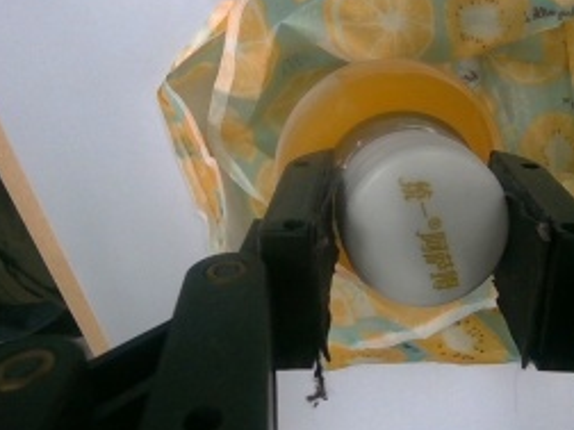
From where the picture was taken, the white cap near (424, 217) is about 8.9cm away.
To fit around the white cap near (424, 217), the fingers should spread 3.1cm.
